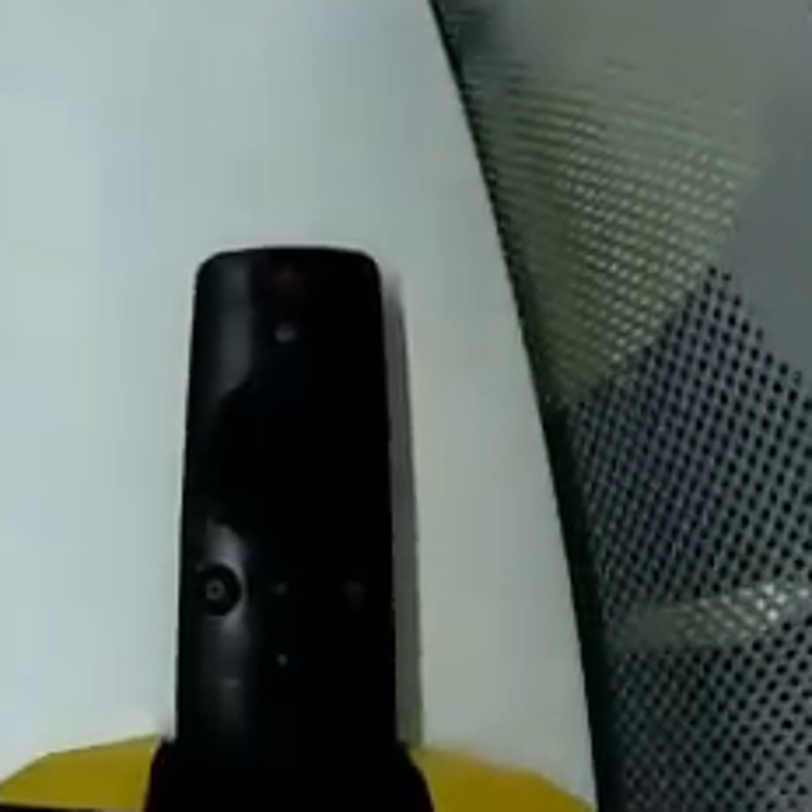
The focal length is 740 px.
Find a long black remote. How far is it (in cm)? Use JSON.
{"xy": [281, 757], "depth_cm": 10.2}
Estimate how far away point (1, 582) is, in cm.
13.7
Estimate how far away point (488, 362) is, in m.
0.152
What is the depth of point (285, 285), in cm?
13.0
